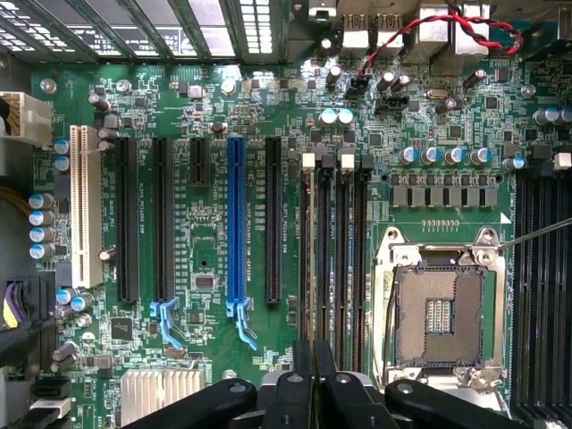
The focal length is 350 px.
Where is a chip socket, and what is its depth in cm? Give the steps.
Pixel: (440, 298)
Edge pixels: (439, 266), (439, 366)
Size in pixels = 366 - 266 = 100 px
Actual size ≈ 5.8 cm
Distance = focal length * actual size / size in pixels = 350 * 5.8 / 100 = 20.3 cm
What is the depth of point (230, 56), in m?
0.190
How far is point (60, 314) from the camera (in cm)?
19.2
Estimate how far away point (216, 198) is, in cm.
20.0
